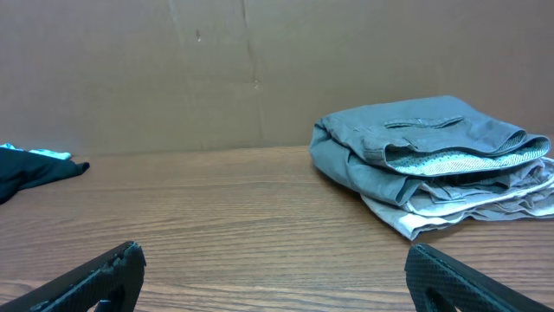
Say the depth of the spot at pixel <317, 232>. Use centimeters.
37.2 centimeters
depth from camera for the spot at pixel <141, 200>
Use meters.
0.493 meters
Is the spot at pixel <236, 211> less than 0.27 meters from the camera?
No
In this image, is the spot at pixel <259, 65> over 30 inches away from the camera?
No
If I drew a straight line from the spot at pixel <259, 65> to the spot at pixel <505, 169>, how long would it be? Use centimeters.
44.8 centimeters
